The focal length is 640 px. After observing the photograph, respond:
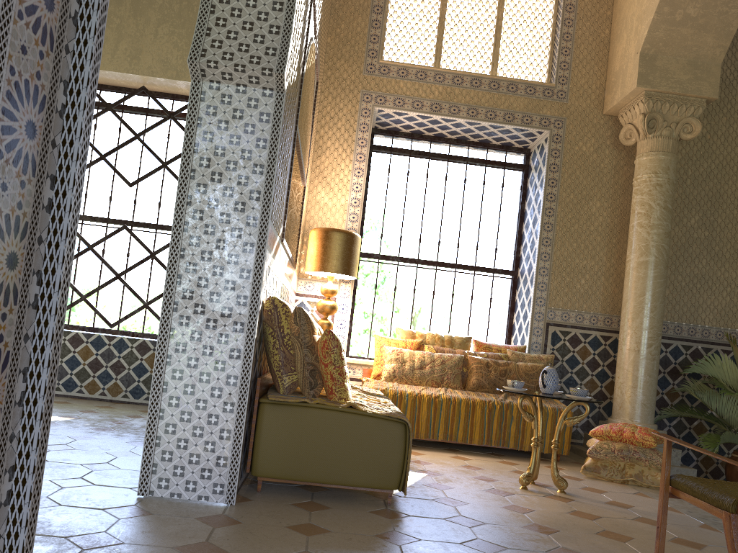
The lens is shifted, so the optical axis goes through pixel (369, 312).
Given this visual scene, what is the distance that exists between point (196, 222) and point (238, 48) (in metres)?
1.32

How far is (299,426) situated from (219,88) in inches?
105

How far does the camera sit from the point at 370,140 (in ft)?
35.7

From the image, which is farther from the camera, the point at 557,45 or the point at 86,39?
the point at 557,45

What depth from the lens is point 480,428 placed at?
8453 mm

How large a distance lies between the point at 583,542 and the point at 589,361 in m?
5.64

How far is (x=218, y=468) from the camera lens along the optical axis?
4.66 meters

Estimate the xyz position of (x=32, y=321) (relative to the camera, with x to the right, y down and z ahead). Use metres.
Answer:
(-0.65, 0.02, 1.24)

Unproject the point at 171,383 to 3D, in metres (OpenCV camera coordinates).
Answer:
(-1.44, 0.52, 4.66)

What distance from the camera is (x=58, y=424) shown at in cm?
715

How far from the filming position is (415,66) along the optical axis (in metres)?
9.99

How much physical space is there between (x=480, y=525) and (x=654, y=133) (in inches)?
274

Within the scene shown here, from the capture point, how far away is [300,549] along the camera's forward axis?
12.7 ft

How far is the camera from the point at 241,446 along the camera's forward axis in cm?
465

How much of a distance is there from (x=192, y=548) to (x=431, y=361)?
5745mm

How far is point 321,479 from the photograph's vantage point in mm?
5068

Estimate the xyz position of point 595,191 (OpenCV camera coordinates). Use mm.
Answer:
(3591, -1918, 10109)

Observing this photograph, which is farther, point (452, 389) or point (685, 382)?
point (685, 382)

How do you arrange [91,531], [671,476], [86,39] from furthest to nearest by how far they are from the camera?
[671,476] → [91,531] → [86,39]

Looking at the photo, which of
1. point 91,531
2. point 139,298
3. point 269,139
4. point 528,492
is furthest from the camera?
point 139,298

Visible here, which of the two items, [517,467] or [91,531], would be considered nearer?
[91,531]

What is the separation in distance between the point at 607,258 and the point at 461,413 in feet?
12.1

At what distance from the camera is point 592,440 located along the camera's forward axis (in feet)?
26.9
